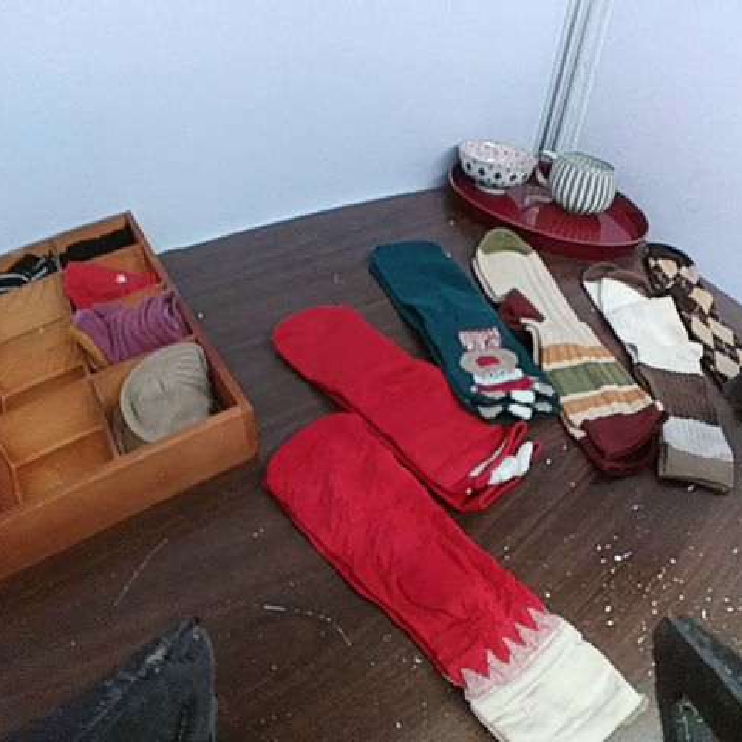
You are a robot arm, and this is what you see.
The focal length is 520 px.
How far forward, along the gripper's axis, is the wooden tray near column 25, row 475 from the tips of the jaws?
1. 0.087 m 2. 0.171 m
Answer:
2
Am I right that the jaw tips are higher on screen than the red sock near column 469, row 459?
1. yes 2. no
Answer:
2
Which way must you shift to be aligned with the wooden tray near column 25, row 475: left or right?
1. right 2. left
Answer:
2
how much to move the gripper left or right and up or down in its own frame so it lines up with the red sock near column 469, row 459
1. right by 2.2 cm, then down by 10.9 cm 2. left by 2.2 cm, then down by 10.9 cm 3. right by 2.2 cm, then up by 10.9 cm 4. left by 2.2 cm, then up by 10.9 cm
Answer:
1
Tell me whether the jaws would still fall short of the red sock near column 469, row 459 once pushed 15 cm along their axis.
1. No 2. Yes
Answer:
2
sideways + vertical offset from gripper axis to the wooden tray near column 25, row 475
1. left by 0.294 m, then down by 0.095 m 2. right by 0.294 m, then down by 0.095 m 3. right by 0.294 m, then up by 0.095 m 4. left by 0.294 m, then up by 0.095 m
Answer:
1
